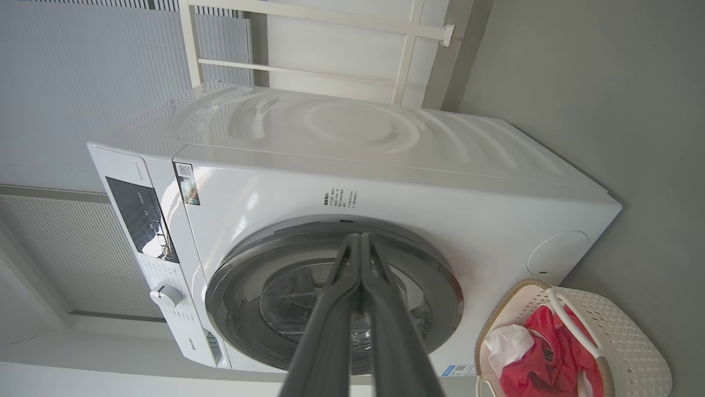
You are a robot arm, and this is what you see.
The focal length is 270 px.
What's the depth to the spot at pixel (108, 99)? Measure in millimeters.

It's 1120 millimeters away.

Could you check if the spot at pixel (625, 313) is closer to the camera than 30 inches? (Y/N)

Y

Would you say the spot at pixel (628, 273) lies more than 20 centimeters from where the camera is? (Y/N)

Y

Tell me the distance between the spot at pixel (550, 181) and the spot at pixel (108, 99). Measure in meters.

~1.597 meters

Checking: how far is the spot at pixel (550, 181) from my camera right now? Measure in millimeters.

Roughly 469 millimeters from the viewpoint.

